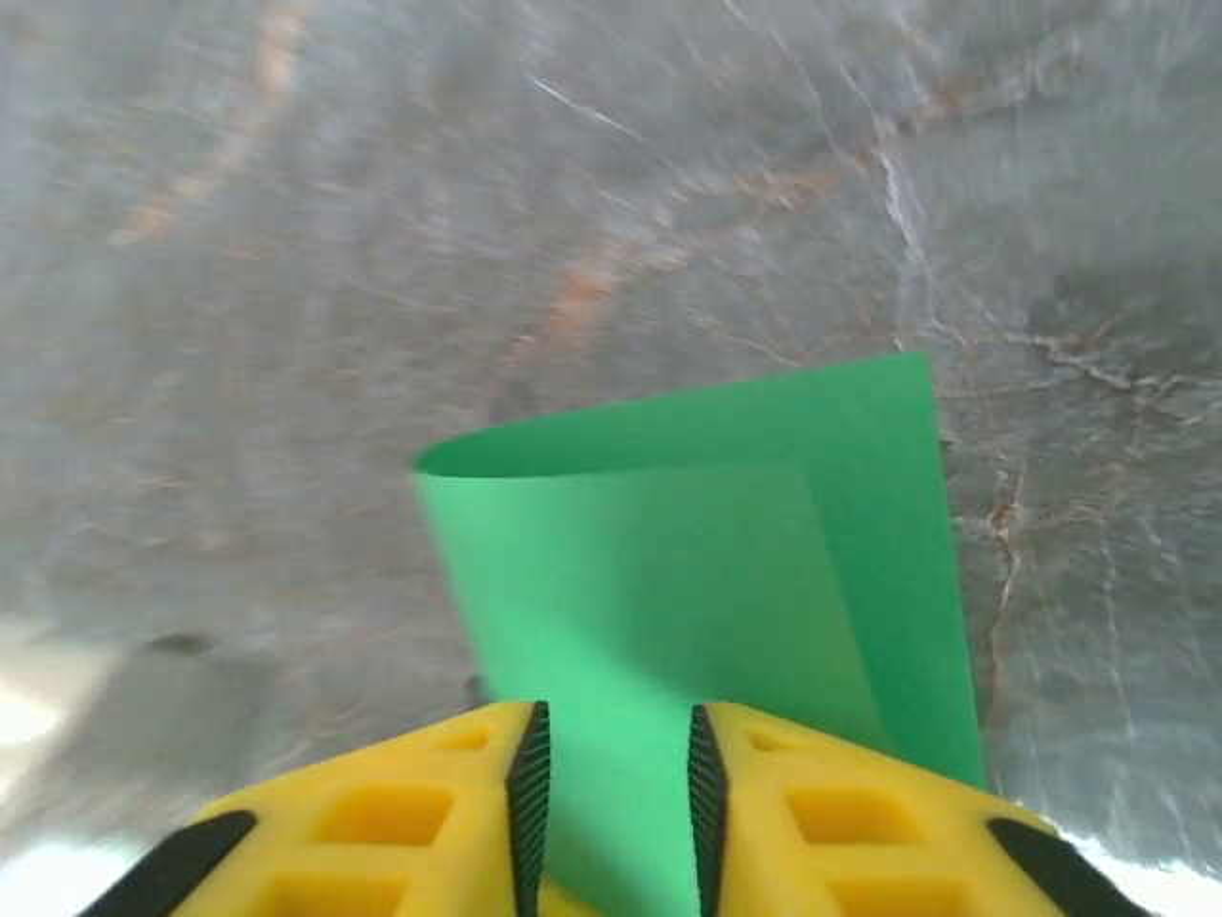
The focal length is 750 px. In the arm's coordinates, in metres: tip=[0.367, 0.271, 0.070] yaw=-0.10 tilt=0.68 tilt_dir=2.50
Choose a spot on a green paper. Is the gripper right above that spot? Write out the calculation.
Green paper: at (728, 543)
Spot straight below the gripper: (729, 655)
Gap right in the image: about -0.001 m
Gap up in the image: about 0.018 m
Image right, in the arm's axes = (cos(yaw), sin(yaw)) = (cos(-0.10), sin(-0.10)) = (0.995, -0.100)
Image up, in the arm's axes = (-sin(yaw), cos(yaw)) = (0.100, 0.995)
Move = gap right * image right + gap up * image up = -0.001 * (0.995, -0.100) + 0.018 * (0.100, 0.995) = (0.001, 0.018) m
Goal = tip + move = (0.367, 0.271) + (0.001, 0.018) = (0.368, 0.289) m
Distance to move = sqrt(0.001^2 + 0.018^2) = 0.018 m
Lined up (within 0.02 m)? 0.018 < 0.02, so yes
